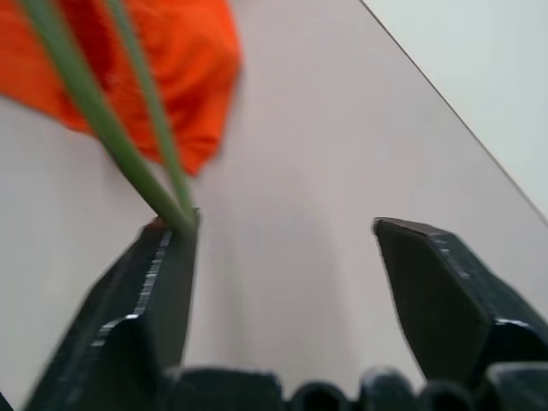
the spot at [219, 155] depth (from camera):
23 centimeters.
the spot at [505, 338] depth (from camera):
6 centimeters.
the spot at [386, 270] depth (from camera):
10 centimeters.
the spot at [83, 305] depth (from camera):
6 centimeters.
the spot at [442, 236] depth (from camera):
8 centimeters.
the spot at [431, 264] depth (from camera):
7 centimeters.
